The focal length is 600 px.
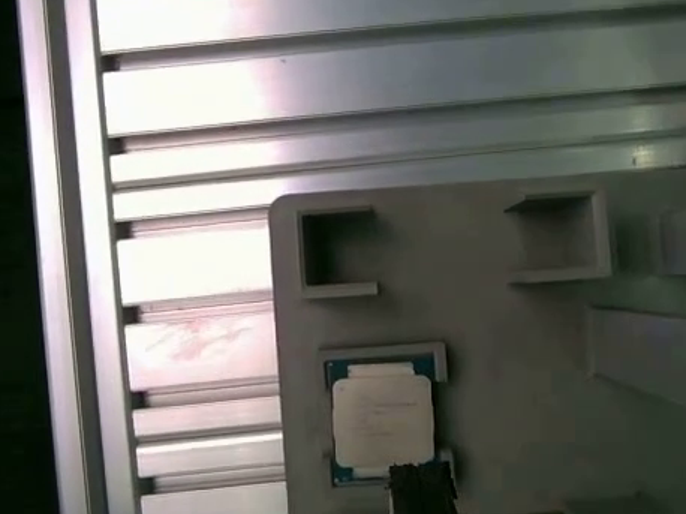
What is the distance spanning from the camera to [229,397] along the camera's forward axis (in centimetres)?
28.0

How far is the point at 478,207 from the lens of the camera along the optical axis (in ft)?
0.885

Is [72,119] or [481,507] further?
[72,119]

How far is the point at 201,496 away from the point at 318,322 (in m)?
0.098

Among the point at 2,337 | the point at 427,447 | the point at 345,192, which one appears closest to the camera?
the point at 427,447

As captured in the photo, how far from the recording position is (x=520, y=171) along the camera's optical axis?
10.88 inches

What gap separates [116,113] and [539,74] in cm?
20.2

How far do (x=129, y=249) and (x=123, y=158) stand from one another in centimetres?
4.3

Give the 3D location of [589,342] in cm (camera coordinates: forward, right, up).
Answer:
(26.4, 11.3, -3.9)

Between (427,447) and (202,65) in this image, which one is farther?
(202,65)

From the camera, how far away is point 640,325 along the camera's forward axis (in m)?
0.213

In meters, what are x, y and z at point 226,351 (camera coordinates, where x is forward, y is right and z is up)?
(0.280, -0.054, -0.044)

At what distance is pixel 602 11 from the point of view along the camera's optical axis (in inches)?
10.86

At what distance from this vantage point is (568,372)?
0.265 m

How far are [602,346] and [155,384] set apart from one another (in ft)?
0.668

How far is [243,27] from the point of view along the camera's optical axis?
284mm

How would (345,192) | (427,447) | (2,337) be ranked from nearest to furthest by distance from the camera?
(427,447)
(345,192)
(2,337)

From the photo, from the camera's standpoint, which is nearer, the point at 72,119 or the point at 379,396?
the point at 379,396

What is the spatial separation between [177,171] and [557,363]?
0.198 metres

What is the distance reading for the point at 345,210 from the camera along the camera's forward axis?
237 millimetres

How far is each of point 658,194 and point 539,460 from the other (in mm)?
135

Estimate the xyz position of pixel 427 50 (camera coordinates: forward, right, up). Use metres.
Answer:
(0.279, 0.040, 0.098)

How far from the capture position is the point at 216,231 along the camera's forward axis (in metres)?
0.282
